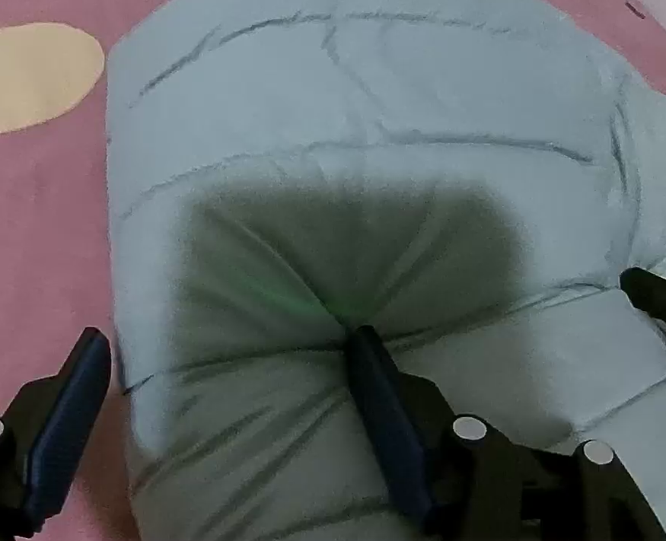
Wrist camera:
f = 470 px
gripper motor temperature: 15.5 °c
Of the light blue puffer jacket at pixel (381, 156) and the point at (300, 503), which has the smaller depth? The point at (300, 503)
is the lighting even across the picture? no, there's a dark shadow over the middle and the rest is fairly dim.
distance from camera to the point at (337, 143)? 11.8 centimetres
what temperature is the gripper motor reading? the gripper motor is reading 15.5 °c.
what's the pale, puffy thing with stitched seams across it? it looks like a padded, quilted piece of clothing, maybe part of a puffer jacket.
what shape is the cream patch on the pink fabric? rounded, like an oval
